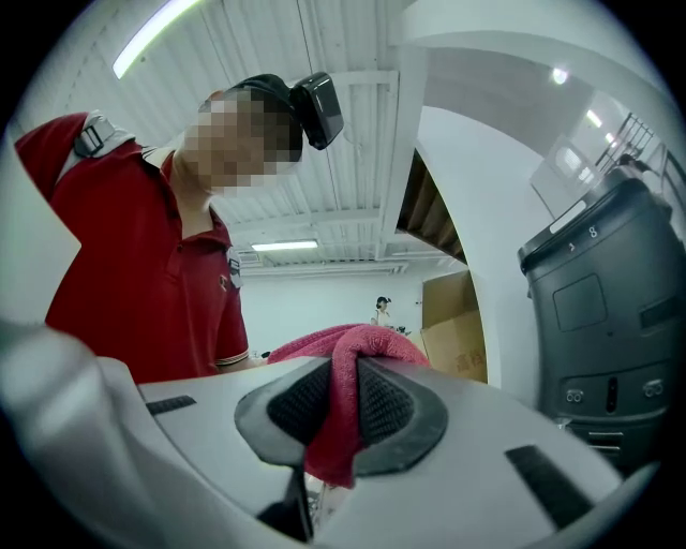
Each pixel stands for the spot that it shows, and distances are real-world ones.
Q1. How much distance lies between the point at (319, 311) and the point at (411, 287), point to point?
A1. 7.0 ft

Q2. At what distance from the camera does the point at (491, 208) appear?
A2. 2.5 ft

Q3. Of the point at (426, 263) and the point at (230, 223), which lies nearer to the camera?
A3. The point at (230, 223)

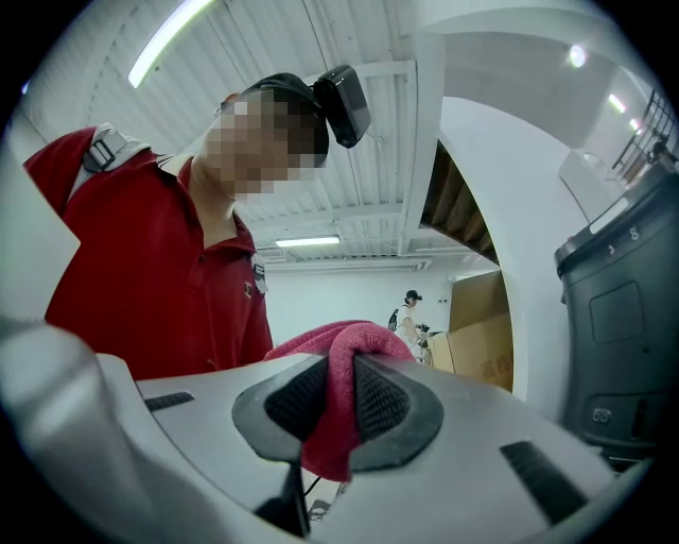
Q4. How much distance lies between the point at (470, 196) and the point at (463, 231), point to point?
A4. 2.2 ft

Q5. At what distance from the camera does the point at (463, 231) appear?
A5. 6.7 ft

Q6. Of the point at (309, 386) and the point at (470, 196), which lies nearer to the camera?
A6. The point at (309, 386)

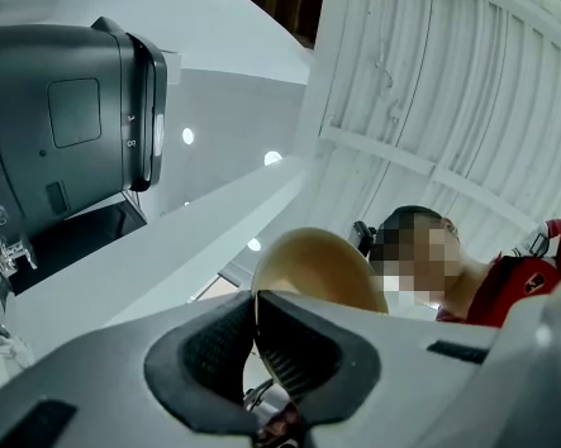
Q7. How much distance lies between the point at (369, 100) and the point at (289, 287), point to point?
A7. 6.3 ft

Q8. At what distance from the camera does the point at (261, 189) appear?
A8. 3.4 ft

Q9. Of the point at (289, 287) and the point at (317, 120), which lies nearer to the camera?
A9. The point at (289, 287)

